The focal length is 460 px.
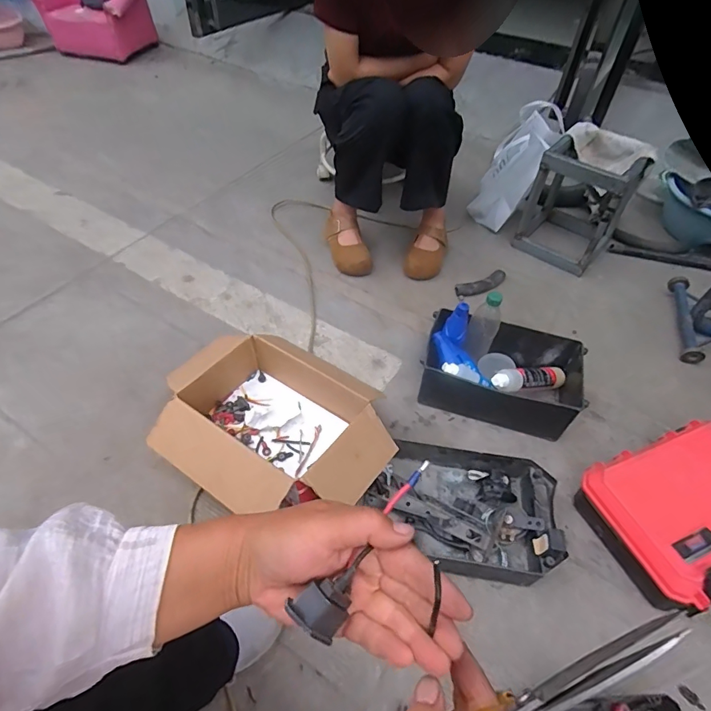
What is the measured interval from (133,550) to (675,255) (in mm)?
1787

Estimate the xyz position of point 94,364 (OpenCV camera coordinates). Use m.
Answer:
(-0.638, 0.022, 1.113)

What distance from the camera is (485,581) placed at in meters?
0.806

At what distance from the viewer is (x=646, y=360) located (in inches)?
47.46

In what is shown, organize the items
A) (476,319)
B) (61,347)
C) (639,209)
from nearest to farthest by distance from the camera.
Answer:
1. (476,319)
2. (61,347)
3. (639,209)

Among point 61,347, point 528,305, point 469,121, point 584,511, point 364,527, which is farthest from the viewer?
point 469,121

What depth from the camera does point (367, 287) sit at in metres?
1.320

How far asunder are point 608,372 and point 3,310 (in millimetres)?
1589

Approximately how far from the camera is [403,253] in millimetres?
1477

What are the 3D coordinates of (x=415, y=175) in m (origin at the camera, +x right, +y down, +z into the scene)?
(0.166, -0.496, 1.254)

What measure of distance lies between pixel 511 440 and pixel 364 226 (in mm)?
855

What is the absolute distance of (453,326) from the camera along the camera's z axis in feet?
3.360

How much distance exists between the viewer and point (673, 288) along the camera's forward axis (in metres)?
1.299

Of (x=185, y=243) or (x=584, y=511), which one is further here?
(x=185, y=243)

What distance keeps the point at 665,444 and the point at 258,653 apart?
0.825 meters

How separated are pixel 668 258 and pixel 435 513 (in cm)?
128.2

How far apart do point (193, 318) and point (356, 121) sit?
2.132 feet

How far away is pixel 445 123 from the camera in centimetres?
116.3

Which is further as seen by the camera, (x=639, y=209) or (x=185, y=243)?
(x=639, y=209)

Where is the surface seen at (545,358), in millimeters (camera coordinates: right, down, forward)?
(452, 6, 1081)

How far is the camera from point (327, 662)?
2.337 ft

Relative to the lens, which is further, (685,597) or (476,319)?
(476,319)

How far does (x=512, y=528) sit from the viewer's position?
32.76 inches
